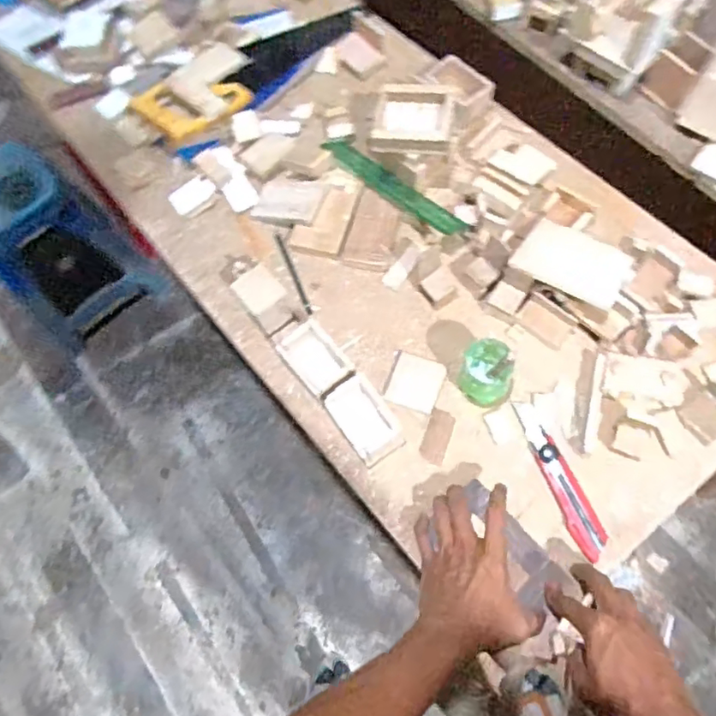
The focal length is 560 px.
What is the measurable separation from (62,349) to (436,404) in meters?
1.374

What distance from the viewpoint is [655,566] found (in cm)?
135.2

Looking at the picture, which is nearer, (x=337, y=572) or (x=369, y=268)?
(x=369, y=268)

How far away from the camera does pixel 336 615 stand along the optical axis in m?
1.368

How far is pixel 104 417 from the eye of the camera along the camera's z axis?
5.246 ft

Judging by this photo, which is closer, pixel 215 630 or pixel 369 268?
pixel 369 268

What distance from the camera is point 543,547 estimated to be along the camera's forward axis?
621 millimetres

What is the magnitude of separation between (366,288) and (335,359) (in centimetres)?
13.3

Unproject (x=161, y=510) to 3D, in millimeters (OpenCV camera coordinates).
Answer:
(-523, 407, 1498)

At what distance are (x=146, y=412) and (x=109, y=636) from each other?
0.573 metres

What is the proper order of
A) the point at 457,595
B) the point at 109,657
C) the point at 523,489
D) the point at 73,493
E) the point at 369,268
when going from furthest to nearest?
the point at 73,493 > the point at 109,657 > the point at 369,268 > the point at 523,489 > the point at 457,595

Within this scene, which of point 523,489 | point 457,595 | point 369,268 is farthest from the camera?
point 369,268

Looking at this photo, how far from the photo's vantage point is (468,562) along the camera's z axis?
560 mm

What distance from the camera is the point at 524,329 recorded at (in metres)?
0.716

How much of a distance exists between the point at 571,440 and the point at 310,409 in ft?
1.033

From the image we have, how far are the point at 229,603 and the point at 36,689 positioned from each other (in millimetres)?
493

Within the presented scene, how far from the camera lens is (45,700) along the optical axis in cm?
134.6

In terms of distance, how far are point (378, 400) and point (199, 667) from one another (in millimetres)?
1055

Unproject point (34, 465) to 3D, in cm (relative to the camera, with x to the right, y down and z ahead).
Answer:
(-88.1, 29.3, 153.4)

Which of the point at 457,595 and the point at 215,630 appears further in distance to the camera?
the point at 215,630

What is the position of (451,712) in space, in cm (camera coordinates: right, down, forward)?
(21.2, 80.0, 127.2)

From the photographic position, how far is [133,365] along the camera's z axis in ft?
5.390

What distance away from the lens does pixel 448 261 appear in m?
0.763
